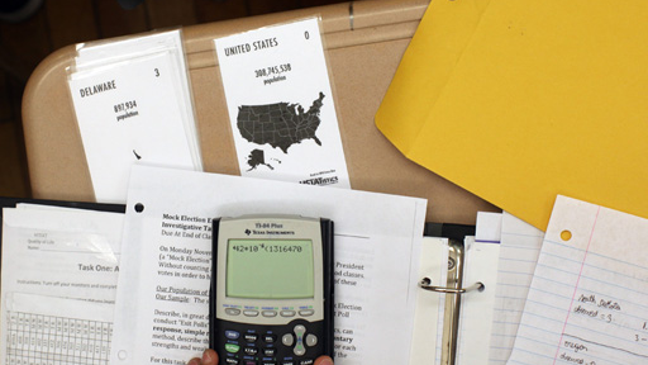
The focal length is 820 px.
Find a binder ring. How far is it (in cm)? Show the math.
Position in the image: (446, 289)
Opposite edges: (419, 285), (484, 289)
Apparent size = √((484 - 419)² + (289 - 285)²) = 65 px
True size ≈ 4.7 cm
Depth = focal length · true size / apparent size = 820 · 4.7 / 65 = 59.3 cm
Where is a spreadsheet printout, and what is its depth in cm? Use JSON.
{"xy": [53, 345], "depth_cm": 61.8}
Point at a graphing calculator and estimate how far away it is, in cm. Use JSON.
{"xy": [267, 332], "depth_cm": 58.9}
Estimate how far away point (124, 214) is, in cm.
61.2
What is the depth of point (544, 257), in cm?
58.4
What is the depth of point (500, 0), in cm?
56.9
